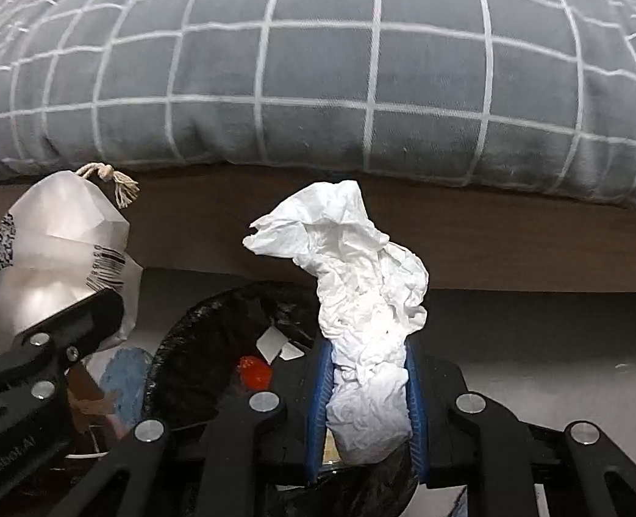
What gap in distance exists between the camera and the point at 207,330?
38.2cm

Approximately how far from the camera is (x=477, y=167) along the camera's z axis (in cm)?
15.8

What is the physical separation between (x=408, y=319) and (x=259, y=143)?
4.28 inches

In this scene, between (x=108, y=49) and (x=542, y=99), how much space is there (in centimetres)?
22.5

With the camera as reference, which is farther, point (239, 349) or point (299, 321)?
point (239, 349)

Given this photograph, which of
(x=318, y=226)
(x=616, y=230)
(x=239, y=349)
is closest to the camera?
(x=318, y=226)

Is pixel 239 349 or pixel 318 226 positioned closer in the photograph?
pixel 318 226

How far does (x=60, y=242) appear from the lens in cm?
12.5

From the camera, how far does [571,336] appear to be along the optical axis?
53.4 cm

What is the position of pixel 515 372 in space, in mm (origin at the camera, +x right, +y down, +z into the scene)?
(313, 190, 527)

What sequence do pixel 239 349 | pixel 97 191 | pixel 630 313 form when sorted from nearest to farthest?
1. pixel 97 191
2. pixel 239 349
3. pixel 630 313

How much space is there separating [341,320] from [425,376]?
3.0 centimetres

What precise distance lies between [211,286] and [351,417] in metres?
0.591

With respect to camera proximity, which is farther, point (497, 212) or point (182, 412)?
point (182, 412)

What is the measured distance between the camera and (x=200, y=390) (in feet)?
1.358

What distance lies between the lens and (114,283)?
13.8cm

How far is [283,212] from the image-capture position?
0.115 metres

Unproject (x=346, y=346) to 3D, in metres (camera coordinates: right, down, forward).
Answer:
(0.008, 0.025, 0.103)

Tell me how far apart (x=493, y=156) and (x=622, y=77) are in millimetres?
87

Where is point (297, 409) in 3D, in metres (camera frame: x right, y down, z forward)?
(-0.005, 0.034, 0.080)

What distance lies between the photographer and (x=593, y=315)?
0.540 metres

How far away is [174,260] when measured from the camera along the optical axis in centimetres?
36.2

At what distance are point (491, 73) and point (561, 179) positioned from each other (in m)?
0.066
